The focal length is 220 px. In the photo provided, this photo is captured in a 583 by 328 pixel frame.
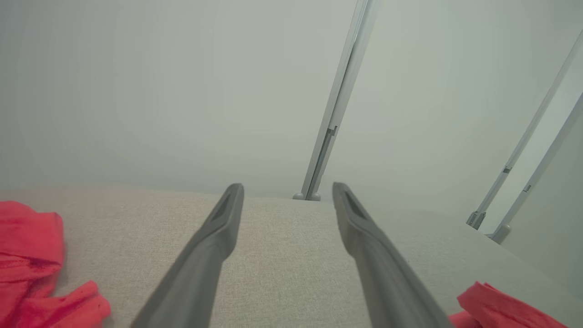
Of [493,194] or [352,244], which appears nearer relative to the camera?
[352,244]

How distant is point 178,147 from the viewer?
0.62 metres

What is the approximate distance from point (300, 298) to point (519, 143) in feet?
4.22

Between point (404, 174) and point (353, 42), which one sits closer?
point (353, 42)

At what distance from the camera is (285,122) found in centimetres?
68.1

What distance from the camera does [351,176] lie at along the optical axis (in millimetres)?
840

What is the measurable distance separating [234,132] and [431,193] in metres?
0.87

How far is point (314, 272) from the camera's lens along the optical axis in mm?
289

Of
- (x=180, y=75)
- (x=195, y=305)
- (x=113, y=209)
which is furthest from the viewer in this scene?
(x=180, y=75)

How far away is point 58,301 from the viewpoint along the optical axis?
174 mm

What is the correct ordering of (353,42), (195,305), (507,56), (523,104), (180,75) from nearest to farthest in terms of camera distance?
(195,305) < (180,75) < (353,42) < (507,56) < (523,104)

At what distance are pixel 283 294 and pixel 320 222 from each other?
0.584 ft

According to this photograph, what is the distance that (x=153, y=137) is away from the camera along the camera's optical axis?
587mm

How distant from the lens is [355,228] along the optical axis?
78 millimetres

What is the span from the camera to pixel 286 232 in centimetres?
35.7

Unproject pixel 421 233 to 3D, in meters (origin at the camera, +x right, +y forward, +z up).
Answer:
(0.278, 0.471, -0.123)

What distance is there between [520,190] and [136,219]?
1404mm

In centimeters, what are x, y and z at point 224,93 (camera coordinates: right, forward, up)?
(-17.9, 59.5, 22.0)

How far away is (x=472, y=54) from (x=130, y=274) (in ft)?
3.55

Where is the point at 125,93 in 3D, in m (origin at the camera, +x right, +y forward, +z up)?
(-0.400, 0.528, 0.199)

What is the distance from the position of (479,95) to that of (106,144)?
1239 mm

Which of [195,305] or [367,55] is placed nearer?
[195,305]

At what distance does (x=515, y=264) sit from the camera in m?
0.45
